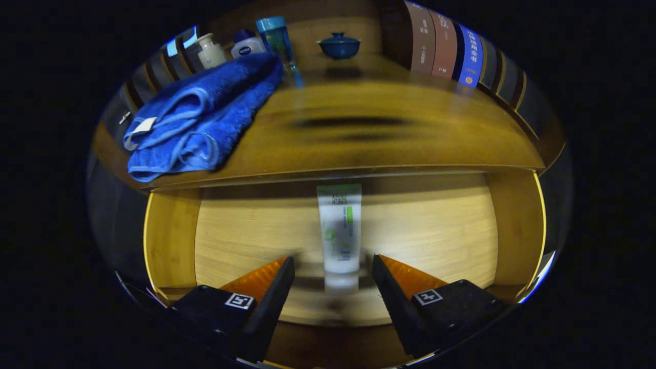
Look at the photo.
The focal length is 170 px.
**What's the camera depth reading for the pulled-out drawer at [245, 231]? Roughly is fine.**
21 centimeters.

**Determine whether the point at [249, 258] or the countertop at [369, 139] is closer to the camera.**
The countertop at [369, 139].

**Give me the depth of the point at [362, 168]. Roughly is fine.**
9 centimeters.

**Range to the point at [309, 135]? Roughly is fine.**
10 centimeters.

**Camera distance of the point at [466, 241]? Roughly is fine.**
17 centimeters.

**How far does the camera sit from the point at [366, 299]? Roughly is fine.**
16 centimeters.

